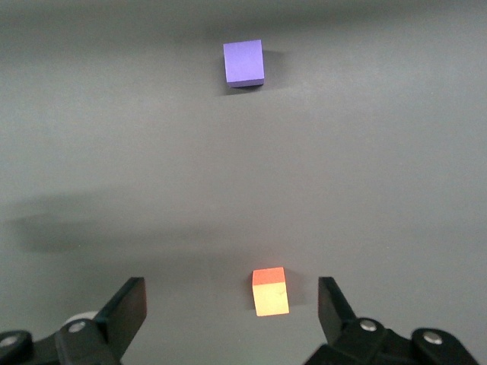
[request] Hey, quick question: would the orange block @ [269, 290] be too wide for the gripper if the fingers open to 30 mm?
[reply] yep
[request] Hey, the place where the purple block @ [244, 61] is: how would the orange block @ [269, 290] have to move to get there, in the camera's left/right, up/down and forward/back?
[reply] left: 45 mm; up: 390 mm; back: 68 mm
